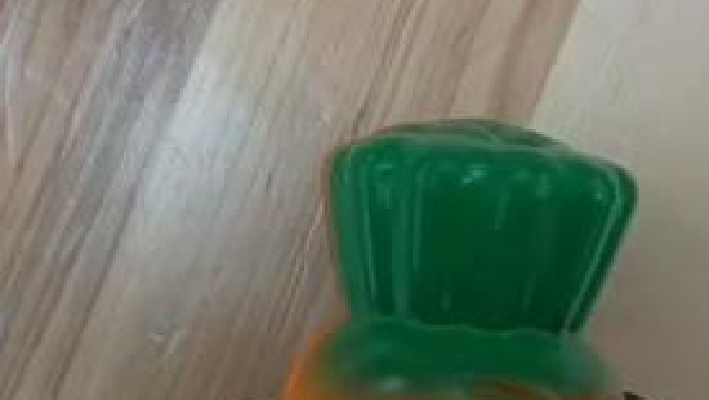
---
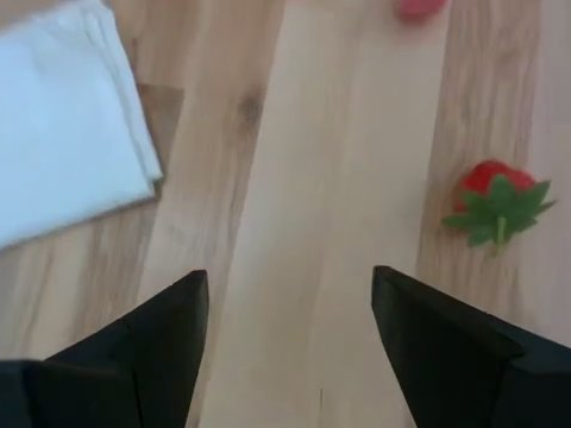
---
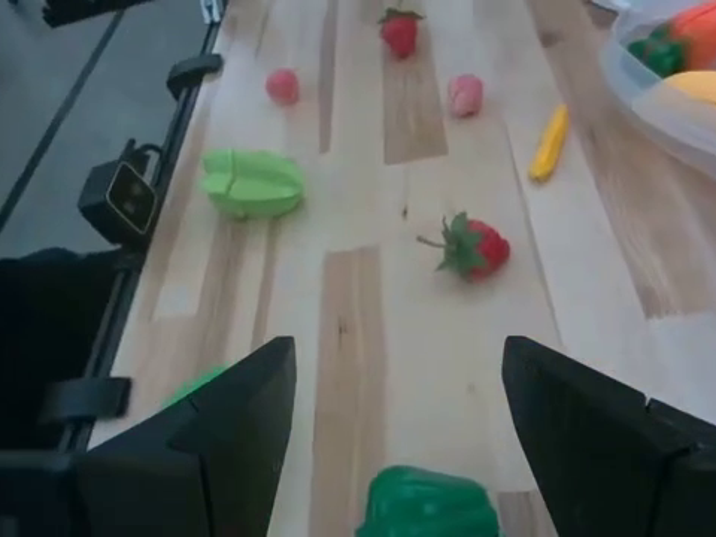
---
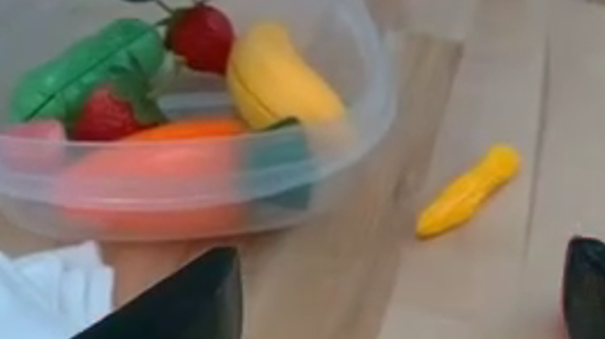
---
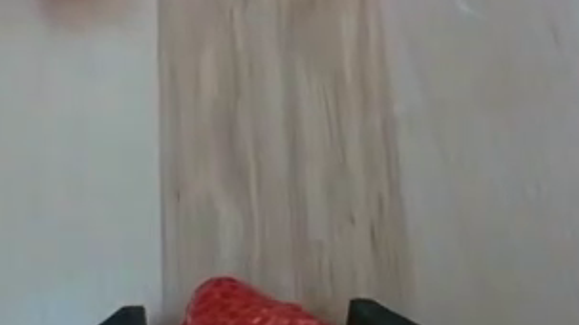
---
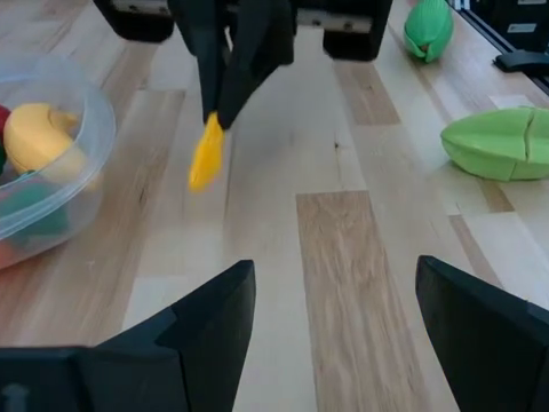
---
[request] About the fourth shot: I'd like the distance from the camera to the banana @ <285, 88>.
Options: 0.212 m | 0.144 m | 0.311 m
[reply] 0.311 m
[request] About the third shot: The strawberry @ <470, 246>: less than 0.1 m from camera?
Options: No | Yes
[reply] No
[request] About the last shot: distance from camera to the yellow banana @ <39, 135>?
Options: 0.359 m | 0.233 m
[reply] 0.233 m
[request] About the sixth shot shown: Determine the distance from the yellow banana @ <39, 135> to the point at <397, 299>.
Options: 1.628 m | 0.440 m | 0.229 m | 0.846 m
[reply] 0.229 m
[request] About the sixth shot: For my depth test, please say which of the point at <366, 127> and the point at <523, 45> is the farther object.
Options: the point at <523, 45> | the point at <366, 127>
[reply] the point at <523, 45>
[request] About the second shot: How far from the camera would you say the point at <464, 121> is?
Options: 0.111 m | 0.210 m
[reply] 0.210 m
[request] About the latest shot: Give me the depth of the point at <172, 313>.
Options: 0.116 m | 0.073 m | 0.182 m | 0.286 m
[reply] 0.073 m
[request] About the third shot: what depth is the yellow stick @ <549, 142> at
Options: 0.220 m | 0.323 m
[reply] 0.323 m
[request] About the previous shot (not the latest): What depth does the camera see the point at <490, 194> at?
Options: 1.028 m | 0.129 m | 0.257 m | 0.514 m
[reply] 0.129 m
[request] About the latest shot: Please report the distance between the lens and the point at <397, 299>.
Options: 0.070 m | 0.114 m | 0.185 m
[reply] 0.185 m
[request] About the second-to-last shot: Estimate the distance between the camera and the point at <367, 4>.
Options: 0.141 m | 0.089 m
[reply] 0.141 m
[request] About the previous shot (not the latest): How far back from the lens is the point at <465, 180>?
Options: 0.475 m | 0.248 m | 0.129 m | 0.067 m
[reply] 0.129 m
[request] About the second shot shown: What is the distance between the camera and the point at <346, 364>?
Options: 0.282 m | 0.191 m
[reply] 0.191 m
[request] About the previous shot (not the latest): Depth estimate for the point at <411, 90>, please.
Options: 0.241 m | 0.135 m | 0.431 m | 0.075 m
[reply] 0.135 m
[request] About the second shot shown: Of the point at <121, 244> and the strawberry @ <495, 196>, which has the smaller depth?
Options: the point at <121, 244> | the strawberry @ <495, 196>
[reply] the strawberry @ <495, 196>
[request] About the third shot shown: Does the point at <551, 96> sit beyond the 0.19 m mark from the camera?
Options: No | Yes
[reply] Yes
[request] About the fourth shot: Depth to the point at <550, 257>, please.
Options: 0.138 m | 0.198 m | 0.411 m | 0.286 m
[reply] 0.286 m
